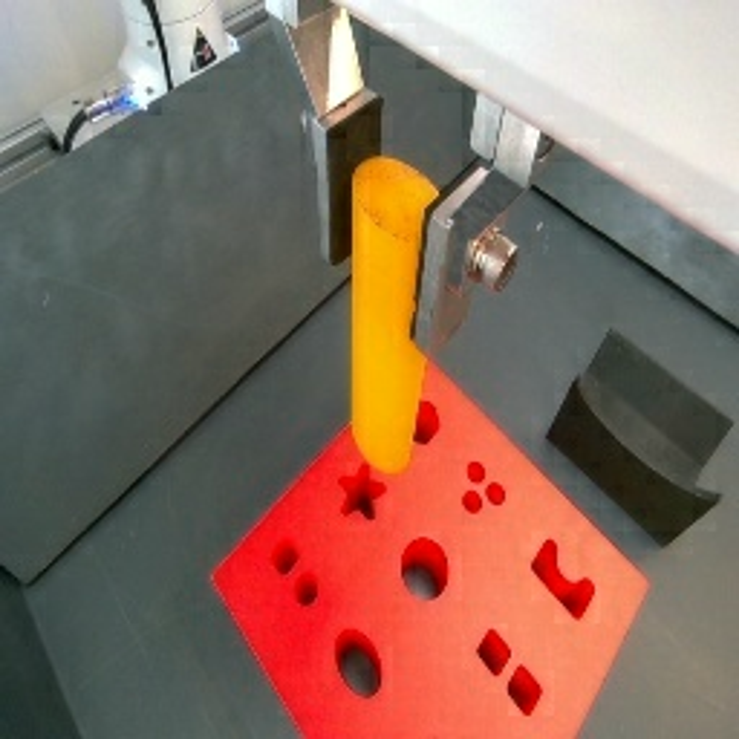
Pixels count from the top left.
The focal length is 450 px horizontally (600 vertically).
**Depth check: which is nearer the camera, the spot at <197, 163> or the spot at <503, 174>?**
The spot at <503, 174>

**If I drew a straight line from the spot at <73, 633> to the spot at <642, 281>, how long would it be? No need to be exact.**
25 inches

**What is the depth value of the spot at <726, 339>? No need to be exact.**
19 inches

**Looking at this photo, would you say the spot at <73, 633> is nearer to the camera than the spot at <619, 246>? Reply YES or NO.**
YES

